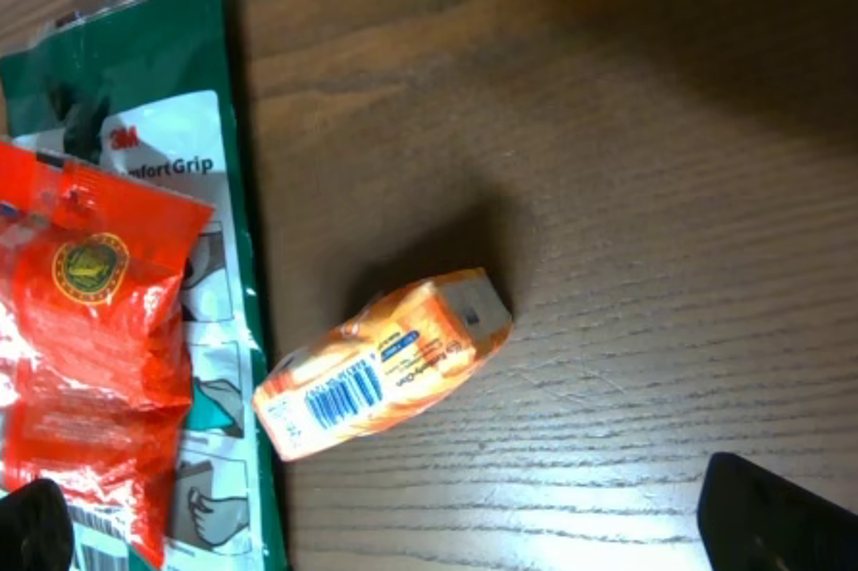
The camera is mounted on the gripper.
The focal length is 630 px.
1. Teleop check — nudging the hand 4.9 cm forward, would it still be short of the packet at 356,383? Reply YES or NO.
YES
2. Is the separation between the red snack bag at 81,235 and the tool tip below 40 cm? Reply YES or NO.
YES
3. How should the jaws travel relative to themselves to get to the long dark green pouch at 116,83, in centimetres? Round it.
10 cm left / 4 cm up / 19 cm forward
4. Is my end effector aligned on the packet at 356,383 inside 3.7 cm? Reply YES or NO.
YES
